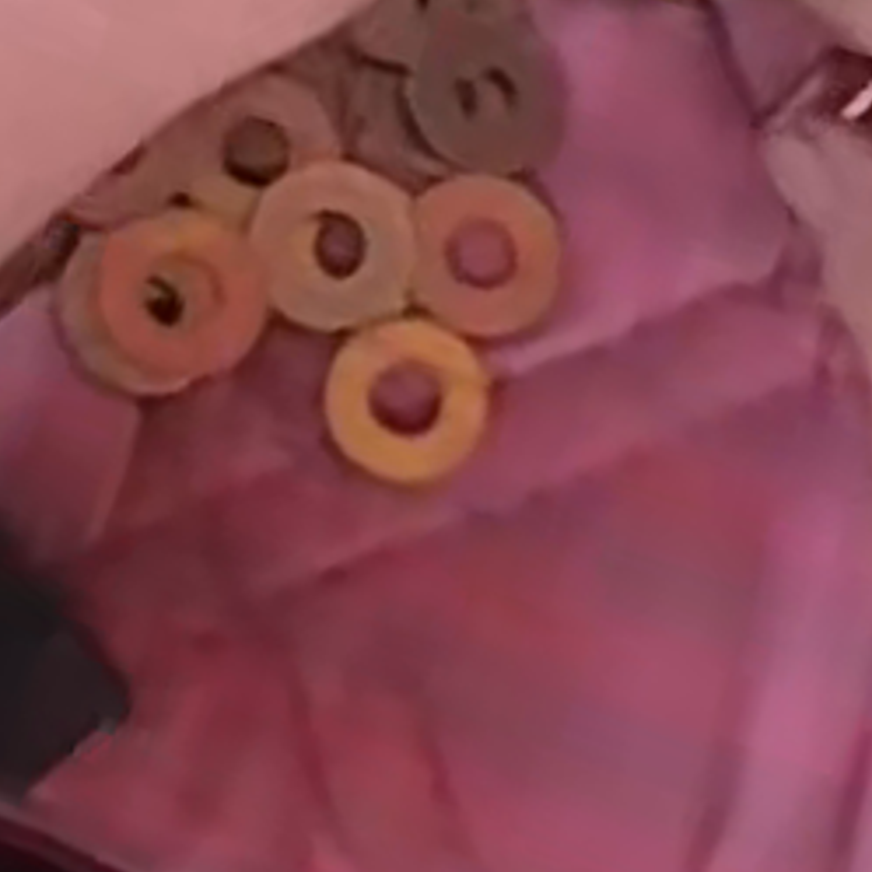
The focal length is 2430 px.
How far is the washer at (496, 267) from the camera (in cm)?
36.2
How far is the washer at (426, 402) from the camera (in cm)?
35.6
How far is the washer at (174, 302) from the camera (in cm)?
35.5
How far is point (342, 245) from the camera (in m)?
0.358
